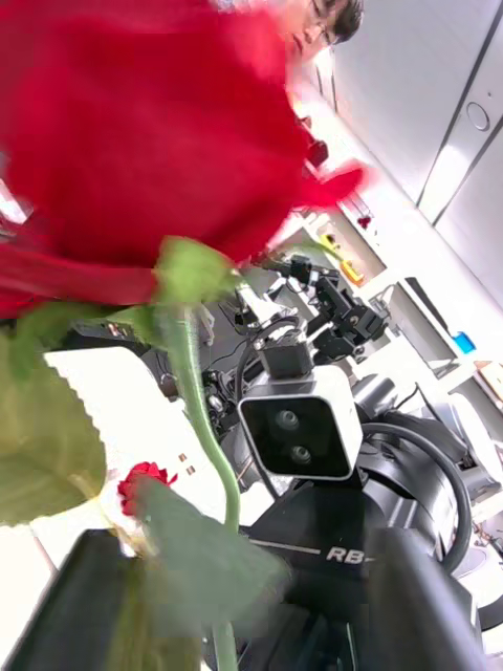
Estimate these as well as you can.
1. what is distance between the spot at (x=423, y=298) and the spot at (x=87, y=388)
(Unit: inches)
roughly 198.0 in
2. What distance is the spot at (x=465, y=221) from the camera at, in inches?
I'd say 177.7 in.
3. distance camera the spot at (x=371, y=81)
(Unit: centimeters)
The depth is 439.6 cm.
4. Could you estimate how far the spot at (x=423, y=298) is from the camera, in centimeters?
Close to 508.1 cm.
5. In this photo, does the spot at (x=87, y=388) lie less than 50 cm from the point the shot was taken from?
No
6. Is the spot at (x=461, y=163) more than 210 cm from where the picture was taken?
Yes
